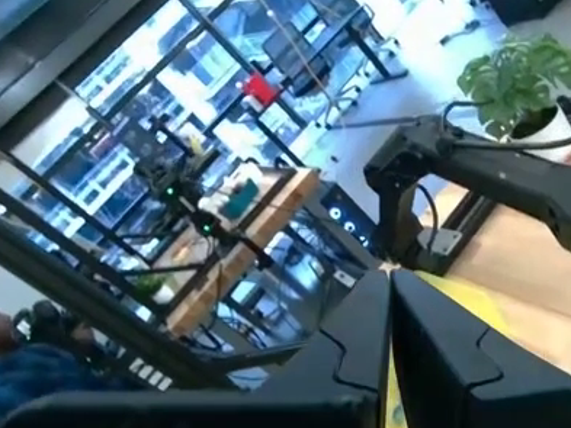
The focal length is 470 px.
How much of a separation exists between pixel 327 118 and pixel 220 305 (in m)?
3.41

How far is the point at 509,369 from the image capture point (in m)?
0.06

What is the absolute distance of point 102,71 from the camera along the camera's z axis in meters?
4.53

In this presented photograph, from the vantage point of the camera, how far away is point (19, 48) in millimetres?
4307

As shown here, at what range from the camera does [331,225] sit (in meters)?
1.97

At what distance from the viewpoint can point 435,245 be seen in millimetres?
830

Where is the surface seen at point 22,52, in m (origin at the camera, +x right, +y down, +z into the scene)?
(-2.194, -1.365, 4.318)

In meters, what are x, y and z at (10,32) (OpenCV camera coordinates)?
(-2.267, -1.521, 4.284)

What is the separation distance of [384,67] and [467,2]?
3.309ft

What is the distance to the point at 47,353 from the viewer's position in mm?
1825

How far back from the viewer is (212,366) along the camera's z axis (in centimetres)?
68.9

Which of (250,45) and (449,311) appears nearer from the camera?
(449,311)

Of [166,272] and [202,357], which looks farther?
[166,272]

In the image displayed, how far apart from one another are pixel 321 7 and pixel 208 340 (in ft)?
12.51

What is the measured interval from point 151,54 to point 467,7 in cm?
299.6

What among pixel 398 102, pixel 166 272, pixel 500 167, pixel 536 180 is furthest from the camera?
pixel 398 102

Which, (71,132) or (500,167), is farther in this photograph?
(71,132)

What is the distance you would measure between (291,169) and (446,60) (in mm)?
2723

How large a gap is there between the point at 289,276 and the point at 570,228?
284.8 cm

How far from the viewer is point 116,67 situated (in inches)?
178.79

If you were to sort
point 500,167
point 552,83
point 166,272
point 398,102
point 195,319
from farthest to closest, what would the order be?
point 398,102
point 166,272
point 195,319
point 552,83
point 500,167

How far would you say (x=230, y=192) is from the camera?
2.19 meters

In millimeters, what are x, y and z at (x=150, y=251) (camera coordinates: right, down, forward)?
(-770, 219, 2883)
